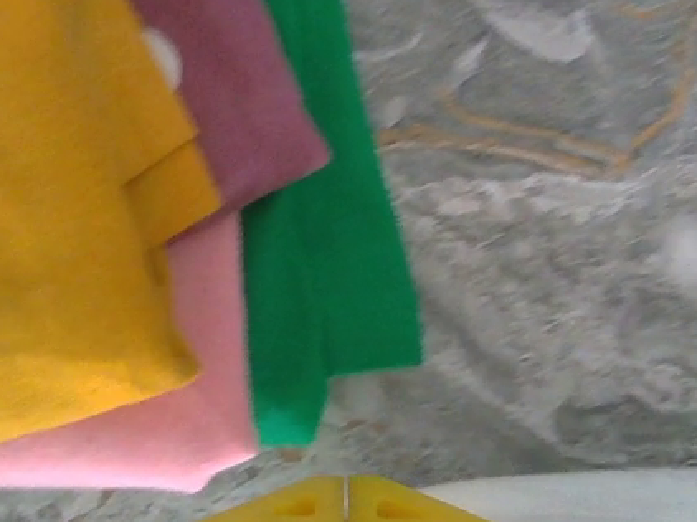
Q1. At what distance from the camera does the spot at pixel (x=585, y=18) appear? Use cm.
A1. Approximately 16.5 centimeters.

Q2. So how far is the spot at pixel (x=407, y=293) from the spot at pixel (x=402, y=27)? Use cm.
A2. I get 6.8 centimeters.

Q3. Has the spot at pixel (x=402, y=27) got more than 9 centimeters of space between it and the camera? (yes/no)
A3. Yes.

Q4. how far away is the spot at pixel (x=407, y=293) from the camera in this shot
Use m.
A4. The depth is 0.150 meters.

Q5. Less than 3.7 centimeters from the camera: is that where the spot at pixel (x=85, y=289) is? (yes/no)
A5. No.

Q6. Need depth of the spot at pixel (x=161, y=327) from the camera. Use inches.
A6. It's 4.0 inches away.

